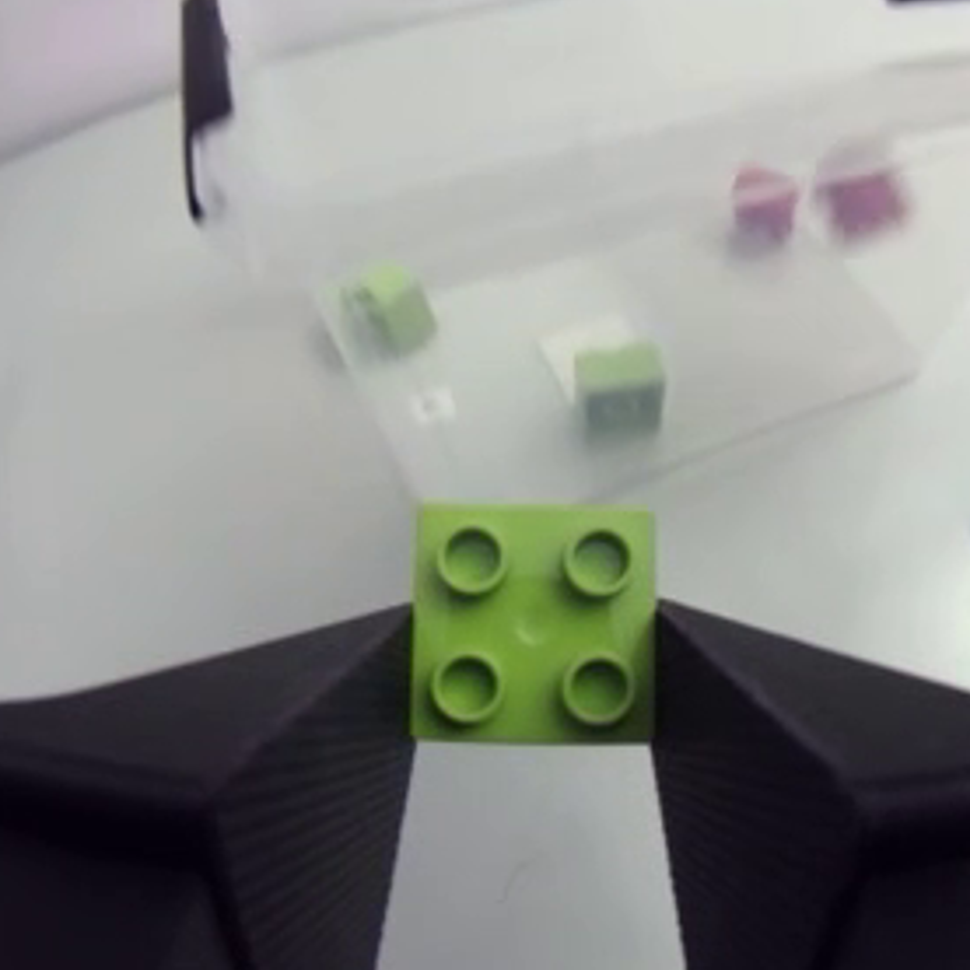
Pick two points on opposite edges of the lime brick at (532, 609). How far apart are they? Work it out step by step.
True span ≈ 3.2 cm
Opposite edges: (532, 506), (532, 744)
Apparent span = 744 − 506 = 238 px
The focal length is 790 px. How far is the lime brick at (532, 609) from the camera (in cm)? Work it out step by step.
Distance from the camera = focal length × true span ÷ apparent span = 790 × 3.2 ÷ 238 = 10.6 cm
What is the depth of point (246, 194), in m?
0.14
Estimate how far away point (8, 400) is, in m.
0.35
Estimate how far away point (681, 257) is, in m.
0.20
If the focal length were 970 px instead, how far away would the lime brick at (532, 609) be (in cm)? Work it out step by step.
Distance from the camera = focal length × true span ÷ apparent span = 970 × 3.2 ÷ 238 = 13.0 cm
